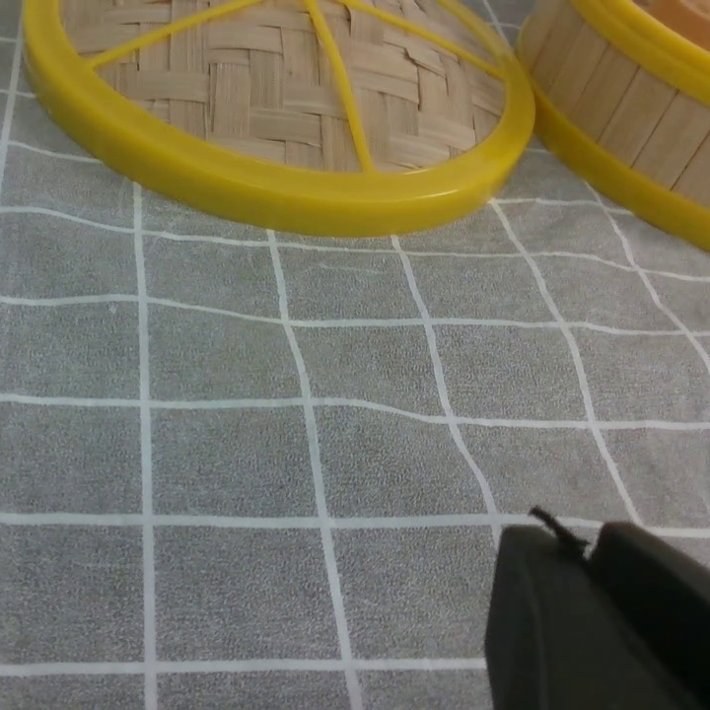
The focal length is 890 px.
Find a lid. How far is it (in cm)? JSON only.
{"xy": [272, 108], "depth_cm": 34.1}
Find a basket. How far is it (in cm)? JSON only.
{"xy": [685, 149], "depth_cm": 36.0}
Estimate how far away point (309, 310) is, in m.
0.302
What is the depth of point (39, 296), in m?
0.282
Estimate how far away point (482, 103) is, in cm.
38.3
